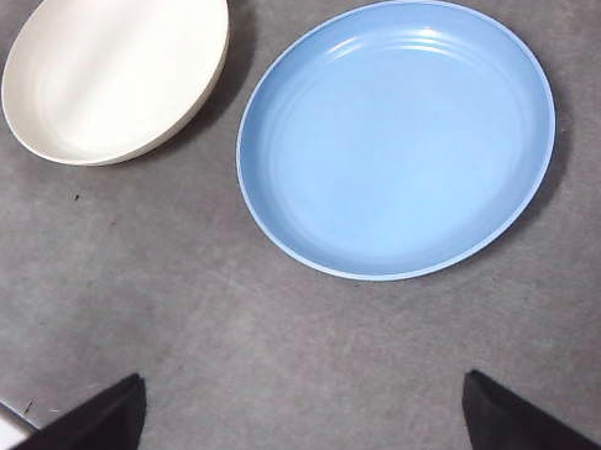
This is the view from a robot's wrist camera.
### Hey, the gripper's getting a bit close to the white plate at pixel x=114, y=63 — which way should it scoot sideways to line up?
left

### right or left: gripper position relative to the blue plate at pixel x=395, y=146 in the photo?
left

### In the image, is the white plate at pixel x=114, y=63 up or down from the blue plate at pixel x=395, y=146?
up

